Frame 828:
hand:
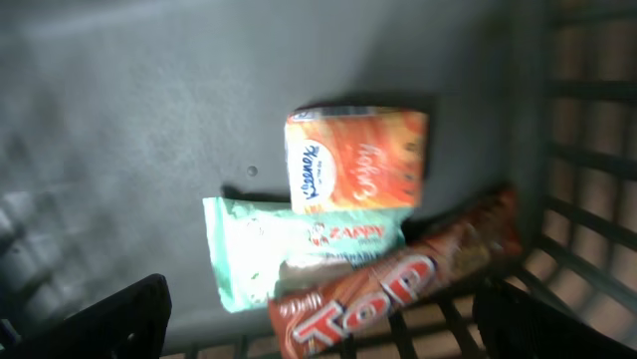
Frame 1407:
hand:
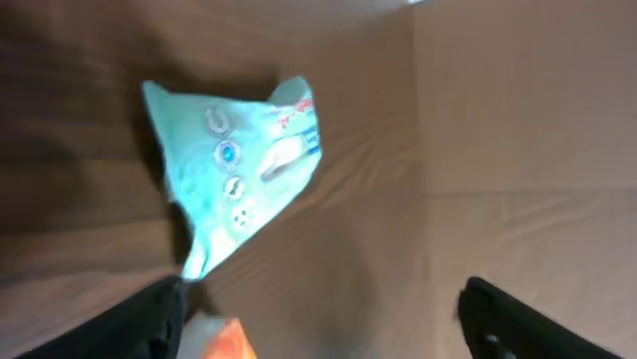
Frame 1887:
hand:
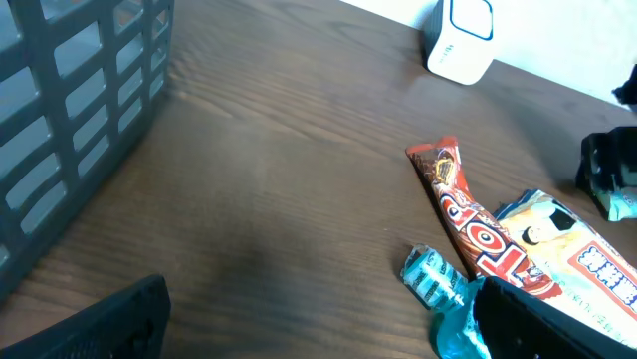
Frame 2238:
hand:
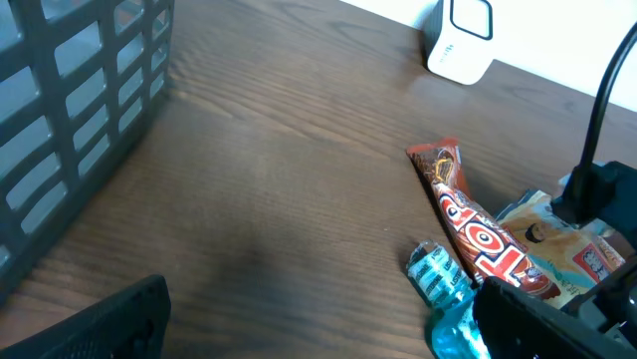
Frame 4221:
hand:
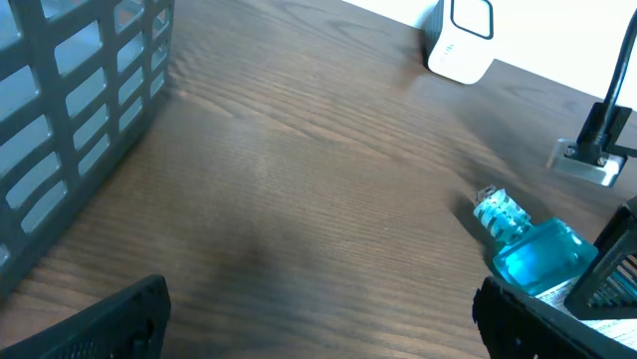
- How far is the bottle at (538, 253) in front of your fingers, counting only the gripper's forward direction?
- 5.1 in
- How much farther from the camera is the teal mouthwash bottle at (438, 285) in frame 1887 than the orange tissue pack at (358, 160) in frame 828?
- 2.5 in
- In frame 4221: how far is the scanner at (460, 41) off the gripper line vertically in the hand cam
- 2.0 in up
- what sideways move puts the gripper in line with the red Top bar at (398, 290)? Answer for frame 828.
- 1.8 in right
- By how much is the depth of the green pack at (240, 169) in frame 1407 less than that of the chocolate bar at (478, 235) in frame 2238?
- 4.5 in
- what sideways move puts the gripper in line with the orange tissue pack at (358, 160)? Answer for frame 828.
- 0.7 in right
